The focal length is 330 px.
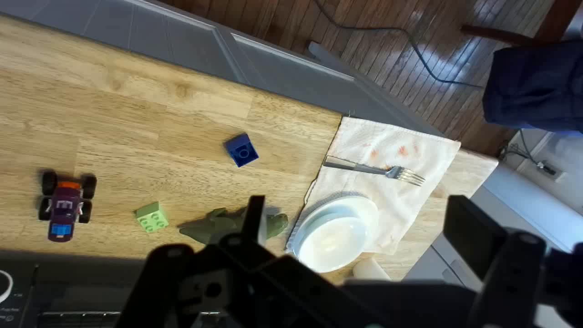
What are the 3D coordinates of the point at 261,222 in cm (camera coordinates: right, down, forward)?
(-1.3, 2.3, 13.5)

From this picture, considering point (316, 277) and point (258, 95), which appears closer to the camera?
point (316, 277)

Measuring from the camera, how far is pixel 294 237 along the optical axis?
23.21 inches

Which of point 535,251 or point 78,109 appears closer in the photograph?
point 535,251

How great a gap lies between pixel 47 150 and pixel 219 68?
0.740ft

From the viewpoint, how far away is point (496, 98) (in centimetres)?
111.6

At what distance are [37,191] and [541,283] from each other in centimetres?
48.6

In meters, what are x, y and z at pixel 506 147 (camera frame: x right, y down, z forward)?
(1.427, -0.130, 2.248)

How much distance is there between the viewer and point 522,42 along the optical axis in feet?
4.01

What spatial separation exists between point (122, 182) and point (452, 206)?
40.4 centimetres

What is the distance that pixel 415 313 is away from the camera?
85 mm

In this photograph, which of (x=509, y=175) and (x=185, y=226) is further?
(x=509, y=175)

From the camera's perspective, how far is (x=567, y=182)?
6.214 feet

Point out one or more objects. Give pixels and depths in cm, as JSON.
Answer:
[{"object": "blue block", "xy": [242, 150], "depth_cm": 44.6}, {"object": "purple toy truck", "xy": [64, 207], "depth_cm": 39.1}]

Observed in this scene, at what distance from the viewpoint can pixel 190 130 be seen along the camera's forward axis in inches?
16.53

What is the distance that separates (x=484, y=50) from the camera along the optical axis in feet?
5.72

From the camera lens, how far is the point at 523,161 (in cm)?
215.5
